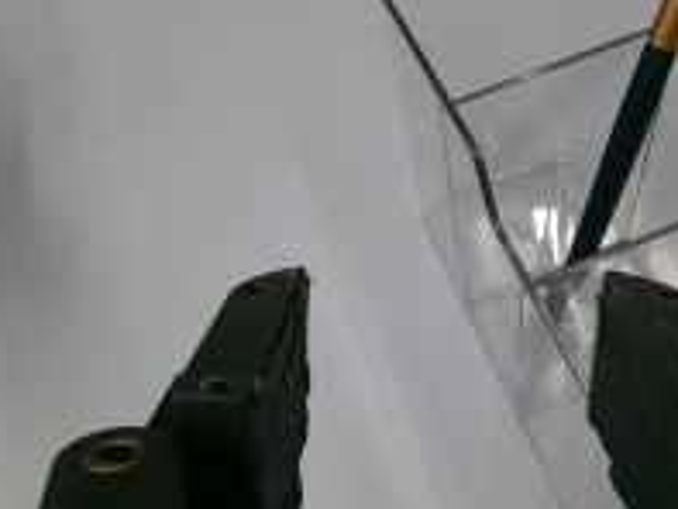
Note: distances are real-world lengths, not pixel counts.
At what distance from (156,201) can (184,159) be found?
0.070ft

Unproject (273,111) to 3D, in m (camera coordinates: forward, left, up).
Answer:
(0.311, 0.026, 0.059)

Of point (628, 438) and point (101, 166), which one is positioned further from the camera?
point (101, 166)

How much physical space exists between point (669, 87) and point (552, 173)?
0.044 metres

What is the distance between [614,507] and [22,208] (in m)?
0.246

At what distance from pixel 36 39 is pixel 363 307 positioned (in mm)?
221

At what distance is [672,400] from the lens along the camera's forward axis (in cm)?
7.6

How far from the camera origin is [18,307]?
0.282 metres

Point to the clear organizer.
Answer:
(665, 204)

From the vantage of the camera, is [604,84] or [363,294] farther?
[363,294]

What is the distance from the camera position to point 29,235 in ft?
0.982

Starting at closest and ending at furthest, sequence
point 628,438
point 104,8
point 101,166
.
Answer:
point 628,438 < point 101,166 < point 104,8

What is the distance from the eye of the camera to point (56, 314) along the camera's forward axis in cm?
27.7

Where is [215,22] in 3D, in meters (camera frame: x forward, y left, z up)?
(0.347, 0.056, 0.106)

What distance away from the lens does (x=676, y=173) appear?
19.8 centimetres

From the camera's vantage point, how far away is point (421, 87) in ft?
0.587

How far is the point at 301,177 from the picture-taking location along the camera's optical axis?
0.952 ft

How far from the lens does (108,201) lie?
11.86 inches
